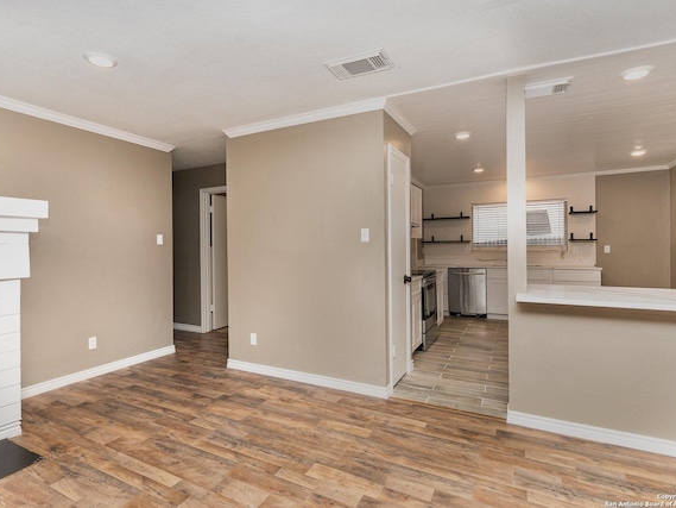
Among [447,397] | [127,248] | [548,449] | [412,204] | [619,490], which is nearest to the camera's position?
[619,490]

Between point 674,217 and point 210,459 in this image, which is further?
point 674,217

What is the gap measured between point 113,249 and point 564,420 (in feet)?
13.8

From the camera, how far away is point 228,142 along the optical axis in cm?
386

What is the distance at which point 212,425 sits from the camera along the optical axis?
104 inches

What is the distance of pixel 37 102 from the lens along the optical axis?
9.93 ft

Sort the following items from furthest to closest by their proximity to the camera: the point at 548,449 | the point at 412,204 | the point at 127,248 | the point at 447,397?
the point at 412,204 → the point at 127,248 → the point at 447,397 → the point at 548,449

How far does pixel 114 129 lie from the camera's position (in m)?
3.73

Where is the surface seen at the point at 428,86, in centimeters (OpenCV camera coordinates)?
(68, -126, 284)

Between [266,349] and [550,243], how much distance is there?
17.3 feet

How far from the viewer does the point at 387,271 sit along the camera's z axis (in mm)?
3179

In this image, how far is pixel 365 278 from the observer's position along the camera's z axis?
3218 millimetres

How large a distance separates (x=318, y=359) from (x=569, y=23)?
297cm

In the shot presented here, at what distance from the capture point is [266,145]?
365cm

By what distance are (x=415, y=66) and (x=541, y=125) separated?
1988 millimetres

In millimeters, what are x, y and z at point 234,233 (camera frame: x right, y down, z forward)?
(-1076, -210, 3853)

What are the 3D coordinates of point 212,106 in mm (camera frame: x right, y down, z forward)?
(-1085, -1266, 3185)

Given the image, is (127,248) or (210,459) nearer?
(210,459)

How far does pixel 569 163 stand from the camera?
5.50 meters

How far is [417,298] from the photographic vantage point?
4.26 metres

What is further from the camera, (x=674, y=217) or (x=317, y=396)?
(x=674, y=217)

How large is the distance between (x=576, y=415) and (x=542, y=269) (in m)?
4.15

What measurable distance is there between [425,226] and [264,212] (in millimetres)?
4518
